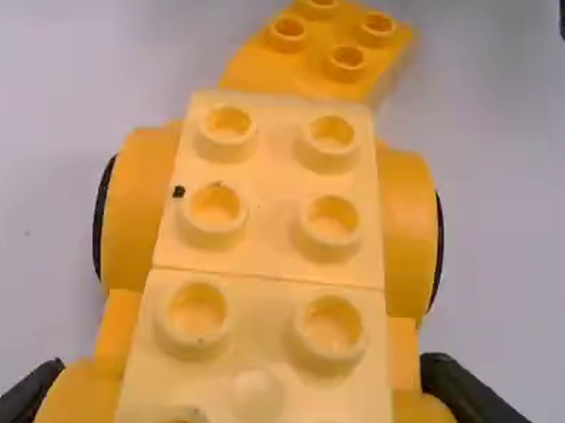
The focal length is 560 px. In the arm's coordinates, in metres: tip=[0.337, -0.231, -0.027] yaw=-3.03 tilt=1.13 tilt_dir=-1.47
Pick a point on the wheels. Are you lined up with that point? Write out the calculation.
Wheels: pixel (407, 217)
Spot straight below the gripper: (244, 388)
Offset right in the picture ≈ 0.025 m
Offset up in the picture ≈ 0.019 m
Picture right, in the arm's axes = (cos(yaw), sin(yaw)) = (cos(-3.03), sin(-3.03)) = (-0.994, -0.111)
Picture up, in the arm's axes = (-sin(yaw), cos(yaw)) = (0.111, -0.994)
Move = offset right × picture right + offset up × picture up = 0.025 × (-0.994, -0.111) + 0.019 × (0.111, -0.994) = (-0.023, -0.022) m
Goal = tip + move = (0.337, -0.231) + (-0.023, -0.022) = (0.314, -0.253) m
Distance to move = √((-0.023)² + (-0.022)²) = 0.032 m
Lined up (within 0.02 m)? 0.032 ≥ 0.02, so no
